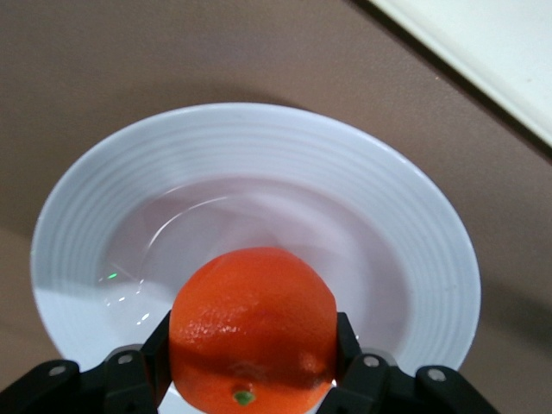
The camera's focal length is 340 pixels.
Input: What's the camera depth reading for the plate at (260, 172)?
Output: 15.3cm
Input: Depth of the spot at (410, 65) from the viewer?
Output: 14.0cm
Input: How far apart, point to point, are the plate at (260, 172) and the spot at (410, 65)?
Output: 7.9cm
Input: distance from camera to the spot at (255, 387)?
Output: 11.9cm
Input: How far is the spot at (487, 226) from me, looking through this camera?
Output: 16.8cm
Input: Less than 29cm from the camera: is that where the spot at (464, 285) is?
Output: yes
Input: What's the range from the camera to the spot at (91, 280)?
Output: 17.2cm
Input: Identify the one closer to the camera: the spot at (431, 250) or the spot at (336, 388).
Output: the spot at (336, 388)
